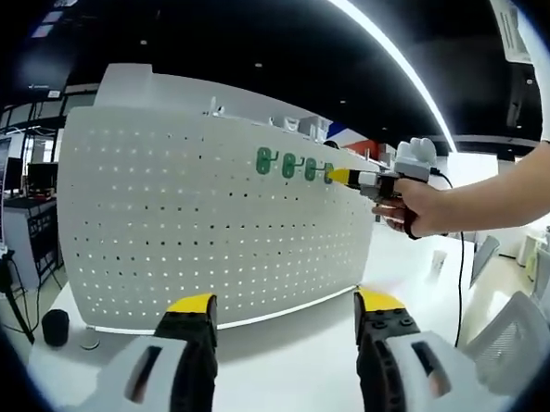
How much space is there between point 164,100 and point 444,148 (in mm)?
6220

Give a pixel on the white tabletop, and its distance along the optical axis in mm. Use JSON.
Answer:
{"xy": [290, 357], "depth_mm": 255}

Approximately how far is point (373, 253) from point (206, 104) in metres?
2.744

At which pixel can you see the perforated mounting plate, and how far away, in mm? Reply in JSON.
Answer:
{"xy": [170, 227], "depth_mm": 255}

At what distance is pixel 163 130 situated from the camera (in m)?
0.230

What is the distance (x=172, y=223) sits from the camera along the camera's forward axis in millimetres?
256

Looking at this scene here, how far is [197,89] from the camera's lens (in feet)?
7.592

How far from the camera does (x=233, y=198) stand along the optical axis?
0.301m

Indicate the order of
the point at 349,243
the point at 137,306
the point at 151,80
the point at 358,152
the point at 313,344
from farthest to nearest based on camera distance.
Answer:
the point at 358,152 → the point at 151,80 → the point at 349,243 → the point at 313,344 → the point at 137,306

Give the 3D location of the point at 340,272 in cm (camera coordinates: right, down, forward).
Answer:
(17.1, 17.6, 47.4)

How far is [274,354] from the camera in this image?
263 mm

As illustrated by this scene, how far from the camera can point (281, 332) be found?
0.324 m

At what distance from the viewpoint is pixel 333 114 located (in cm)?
337.6

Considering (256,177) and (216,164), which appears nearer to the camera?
(216,164)

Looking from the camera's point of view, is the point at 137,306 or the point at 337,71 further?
the point at 337,71

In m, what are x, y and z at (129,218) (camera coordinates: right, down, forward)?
(-0.207, 0.019, 0.222)

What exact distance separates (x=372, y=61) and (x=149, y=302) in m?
2.957

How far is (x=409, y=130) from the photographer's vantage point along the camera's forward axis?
3483mm

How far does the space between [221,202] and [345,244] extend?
0.327m
